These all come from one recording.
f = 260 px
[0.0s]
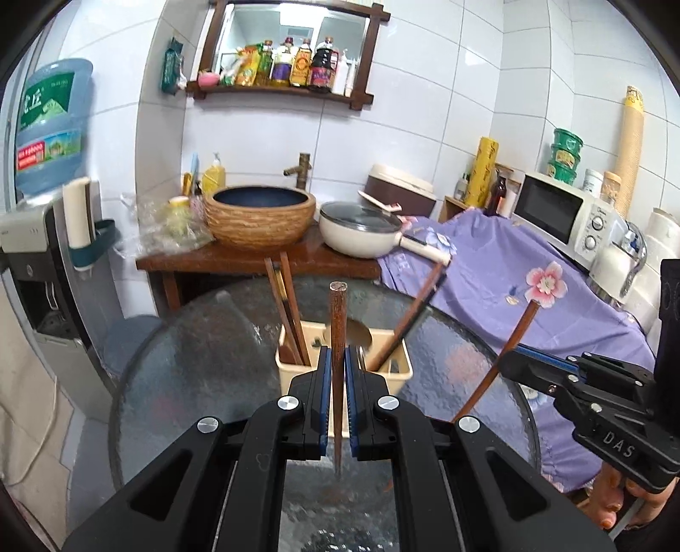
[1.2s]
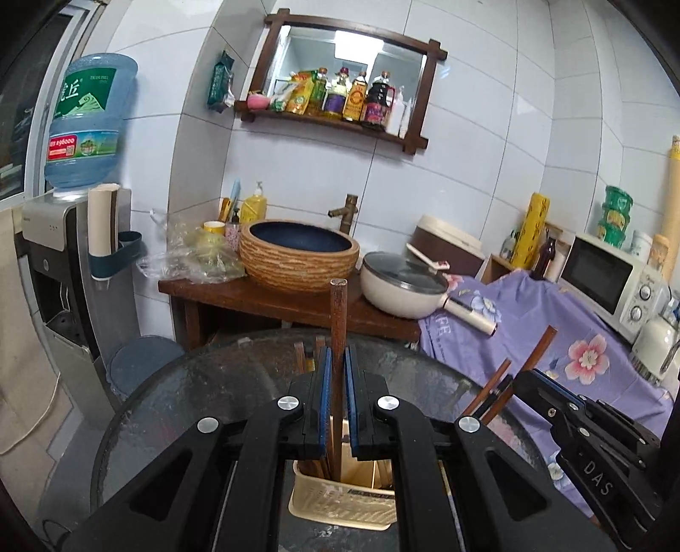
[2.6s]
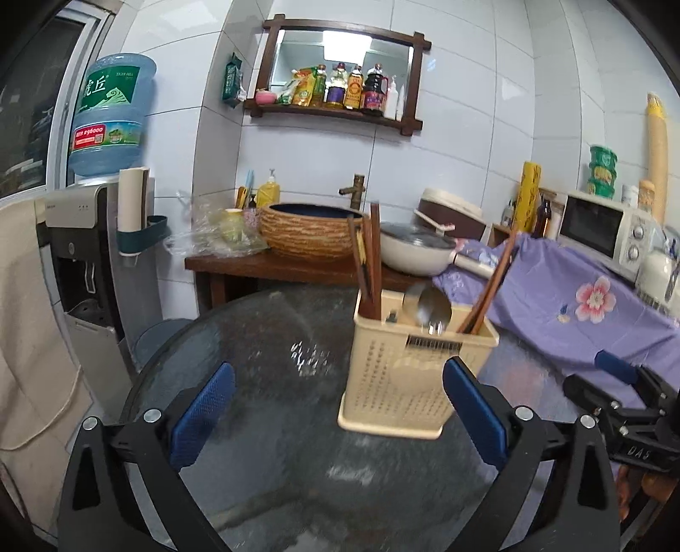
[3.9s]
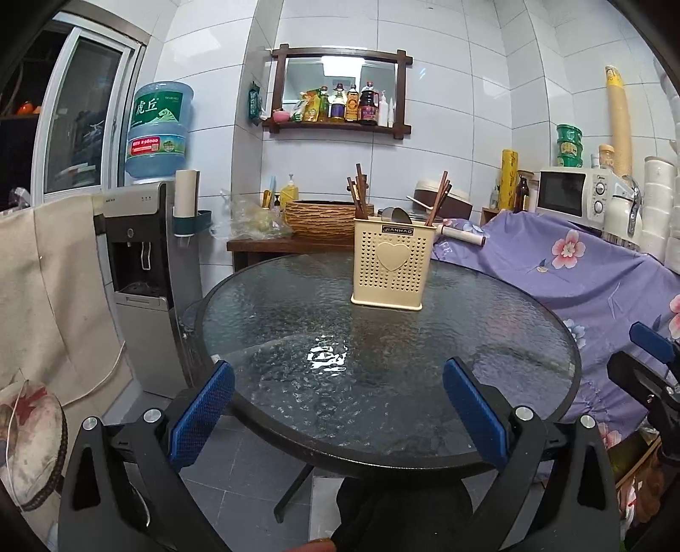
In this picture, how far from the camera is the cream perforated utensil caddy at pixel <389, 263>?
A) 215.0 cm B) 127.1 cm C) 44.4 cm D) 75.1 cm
C)
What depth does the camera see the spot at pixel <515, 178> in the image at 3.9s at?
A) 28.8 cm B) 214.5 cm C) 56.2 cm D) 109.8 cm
D)
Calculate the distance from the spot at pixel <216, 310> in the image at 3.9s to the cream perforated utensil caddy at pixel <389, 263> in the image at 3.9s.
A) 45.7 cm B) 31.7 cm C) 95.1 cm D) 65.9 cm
B)
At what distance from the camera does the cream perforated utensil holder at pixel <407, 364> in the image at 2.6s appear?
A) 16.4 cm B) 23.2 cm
B)
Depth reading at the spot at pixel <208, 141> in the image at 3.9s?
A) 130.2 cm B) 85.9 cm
B)
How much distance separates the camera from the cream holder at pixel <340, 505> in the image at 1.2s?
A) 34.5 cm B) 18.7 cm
B)
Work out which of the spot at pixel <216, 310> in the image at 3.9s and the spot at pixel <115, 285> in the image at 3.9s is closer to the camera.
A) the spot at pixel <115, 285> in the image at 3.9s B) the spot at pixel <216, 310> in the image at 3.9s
B)
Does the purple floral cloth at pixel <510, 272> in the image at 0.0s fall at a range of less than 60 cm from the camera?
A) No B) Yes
A)
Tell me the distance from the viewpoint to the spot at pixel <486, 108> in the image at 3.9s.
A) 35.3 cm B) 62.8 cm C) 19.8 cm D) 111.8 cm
D)
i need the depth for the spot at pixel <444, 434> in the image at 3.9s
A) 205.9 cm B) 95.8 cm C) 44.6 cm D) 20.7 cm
D)
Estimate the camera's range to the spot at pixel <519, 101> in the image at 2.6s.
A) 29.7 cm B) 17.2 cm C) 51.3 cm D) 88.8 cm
D)
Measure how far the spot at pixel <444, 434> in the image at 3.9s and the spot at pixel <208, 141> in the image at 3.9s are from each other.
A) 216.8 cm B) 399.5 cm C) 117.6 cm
C)
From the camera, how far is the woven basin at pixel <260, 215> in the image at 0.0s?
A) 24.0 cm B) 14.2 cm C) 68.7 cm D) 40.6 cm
C)
